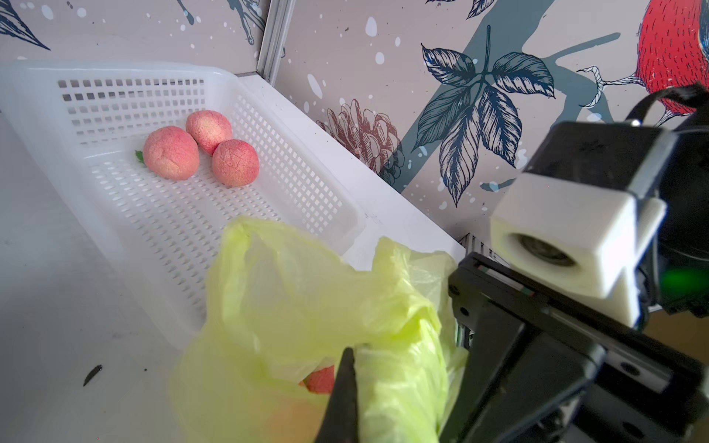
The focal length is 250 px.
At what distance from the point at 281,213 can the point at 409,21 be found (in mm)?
471

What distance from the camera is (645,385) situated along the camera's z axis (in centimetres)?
10.4

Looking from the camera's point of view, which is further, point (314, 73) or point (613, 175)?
point (314, 73)

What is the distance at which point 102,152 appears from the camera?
13.03 inches

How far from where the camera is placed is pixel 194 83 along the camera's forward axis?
0.384 meters

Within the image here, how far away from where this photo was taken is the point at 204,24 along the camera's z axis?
52.9cm

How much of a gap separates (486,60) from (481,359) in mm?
578

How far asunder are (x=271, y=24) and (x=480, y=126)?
578 millimetres

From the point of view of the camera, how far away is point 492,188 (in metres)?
0.630

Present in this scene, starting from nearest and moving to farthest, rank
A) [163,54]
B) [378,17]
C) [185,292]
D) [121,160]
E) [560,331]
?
[560,331]
[185,292]
[121,160]
[163,54]
[378,17]

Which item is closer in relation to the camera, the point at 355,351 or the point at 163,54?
the point at 355,351

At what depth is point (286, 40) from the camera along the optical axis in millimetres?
669

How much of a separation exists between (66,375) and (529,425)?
0.343 meters

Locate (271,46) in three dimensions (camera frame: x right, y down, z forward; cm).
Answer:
(-22.2, -43.3, 67.7)

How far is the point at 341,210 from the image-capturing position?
379mm

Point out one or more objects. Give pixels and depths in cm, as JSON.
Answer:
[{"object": "bag", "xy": [396, 383], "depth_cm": 7.8}, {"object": "white basket", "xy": [133, 96], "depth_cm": 33.3}]

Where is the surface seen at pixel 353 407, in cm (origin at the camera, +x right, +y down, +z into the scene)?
(0.0, 4.8, 6.7)

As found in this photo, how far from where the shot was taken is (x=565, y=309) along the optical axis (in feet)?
0.408
